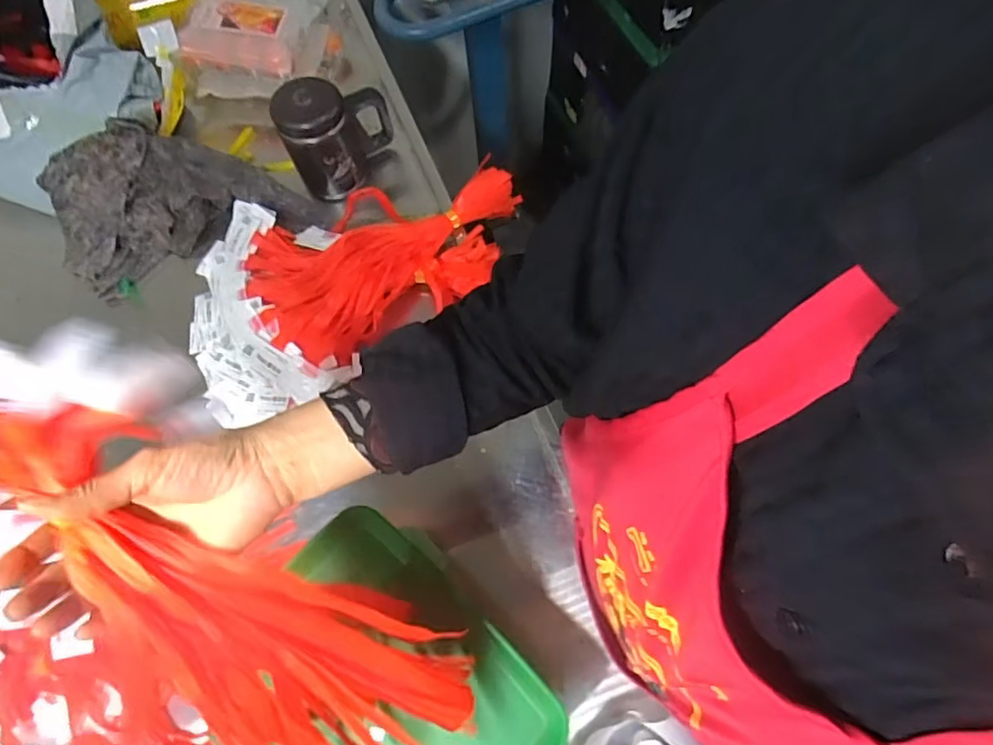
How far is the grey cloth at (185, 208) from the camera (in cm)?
82.8
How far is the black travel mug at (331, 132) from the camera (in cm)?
81.6
